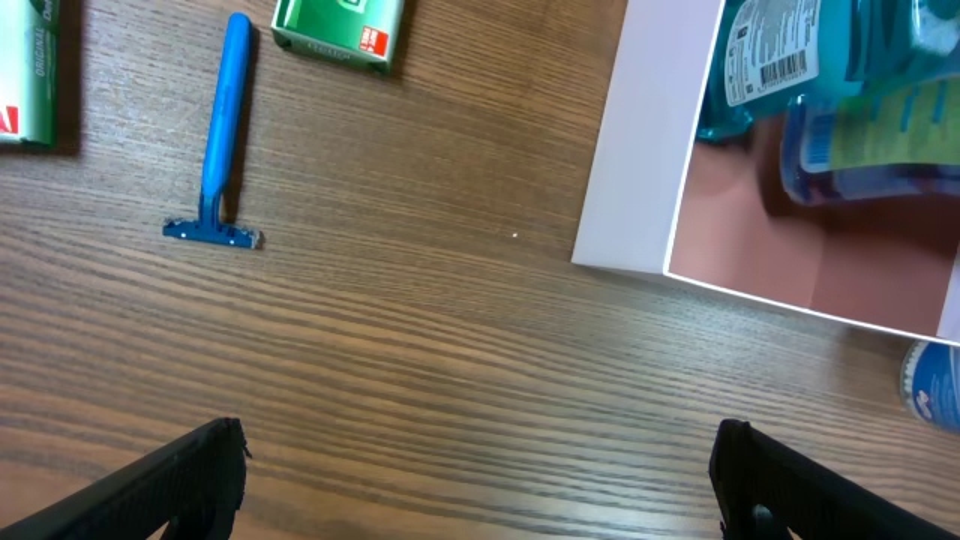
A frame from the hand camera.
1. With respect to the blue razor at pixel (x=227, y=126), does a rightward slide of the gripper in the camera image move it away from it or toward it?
away from it
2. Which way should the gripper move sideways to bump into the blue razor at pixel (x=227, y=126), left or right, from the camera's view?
left
